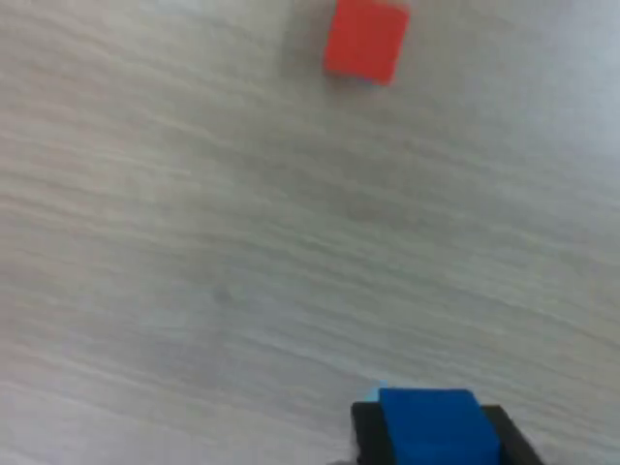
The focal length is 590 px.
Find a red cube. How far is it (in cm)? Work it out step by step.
Location: (369, 28)
Opposite edges: (331, 29), (401, 46)
Apparent size = √((401 - 331)² + (46 - 29)²) = 72 px
Physical size ≈ 2.5 cm
Depth = focal length · physical size / apparent size = 590 · 2.5 / 72 = 20.5 cm
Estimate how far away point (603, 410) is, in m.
0.28
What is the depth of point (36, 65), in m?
0.24
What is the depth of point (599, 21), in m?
0.23
